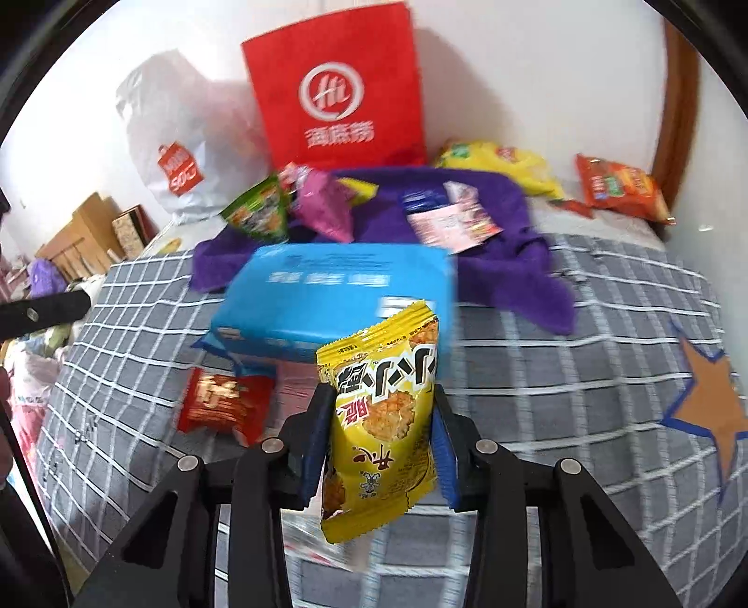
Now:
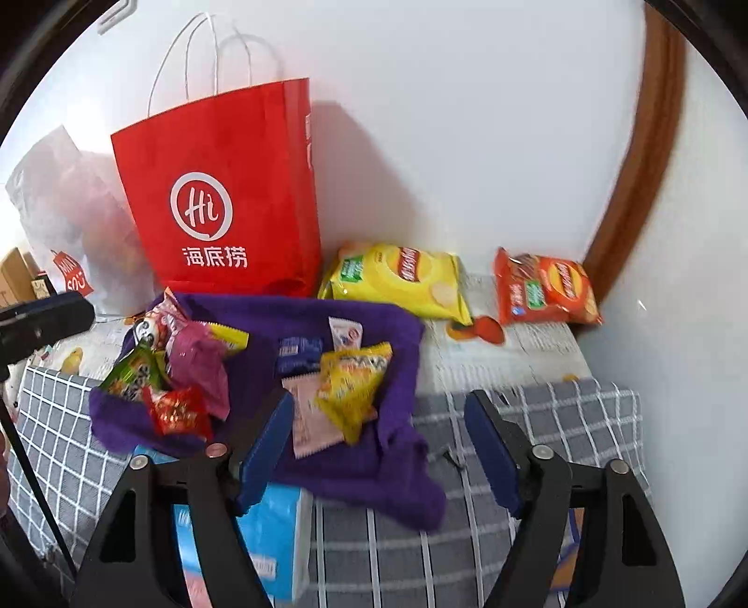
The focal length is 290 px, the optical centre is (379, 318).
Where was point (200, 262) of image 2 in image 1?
[322, 142]
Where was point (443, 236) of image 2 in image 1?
[530, 139]
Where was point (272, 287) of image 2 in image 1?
[393, 158]
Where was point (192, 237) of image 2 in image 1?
[319, 118]
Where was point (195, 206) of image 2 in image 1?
[325, 91]
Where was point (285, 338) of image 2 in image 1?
[409, 194]
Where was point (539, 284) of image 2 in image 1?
[615, 178]
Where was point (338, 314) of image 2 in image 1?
[453, 179]
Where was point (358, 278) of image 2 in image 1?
[467, 156]
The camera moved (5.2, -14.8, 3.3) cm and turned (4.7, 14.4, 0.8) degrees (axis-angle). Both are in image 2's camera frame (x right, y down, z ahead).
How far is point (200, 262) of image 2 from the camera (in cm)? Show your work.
Same point in image 1: (322, 142)
Lens distortion: too large to triangulate
Depth by eye ≈ 29.7 cm
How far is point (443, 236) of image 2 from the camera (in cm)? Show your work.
Same point in image 1: (530, 139)
Lens distortion: too large to triangulate
Depth by eye ≈ 40.4 cm
